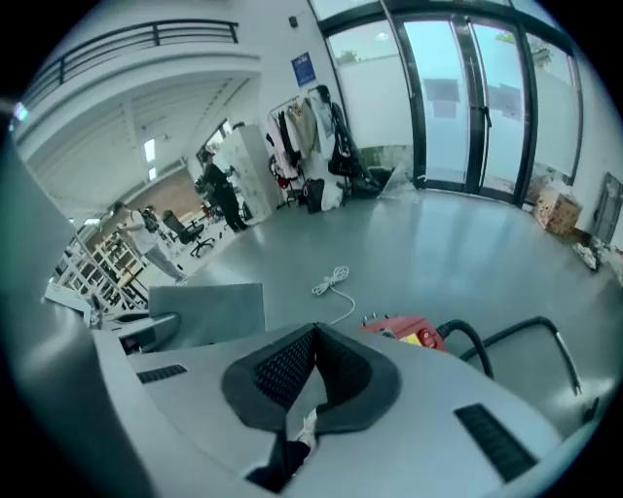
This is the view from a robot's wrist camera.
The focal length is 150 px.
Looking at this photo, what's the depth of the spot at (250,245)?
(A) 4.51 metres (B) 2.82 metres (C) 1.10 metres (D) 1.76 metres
D
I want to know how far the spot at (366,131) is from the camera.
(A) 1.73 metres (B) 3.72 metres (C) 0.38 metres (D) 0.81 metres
A
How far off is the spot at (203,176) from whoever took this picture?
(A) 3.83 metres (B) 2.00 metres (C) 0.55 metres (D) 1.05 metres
B
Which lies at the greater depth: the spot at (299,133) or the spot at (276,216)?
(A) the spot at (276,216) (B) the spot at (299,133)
A
